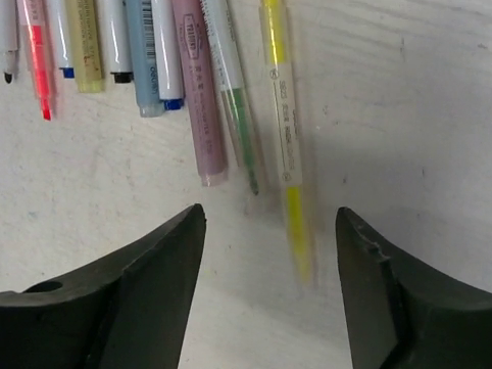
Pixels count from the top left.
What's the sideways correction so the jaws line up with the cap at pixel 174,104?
42 millimetres to the left
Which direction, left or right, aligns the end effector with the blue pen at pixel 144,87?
left
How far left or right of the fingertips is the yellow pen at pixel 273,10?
1 millimetre to the right
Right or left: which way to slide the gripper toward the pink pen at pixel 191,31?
left
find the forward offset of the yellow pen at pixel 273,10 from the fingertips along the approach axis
62 millimetres
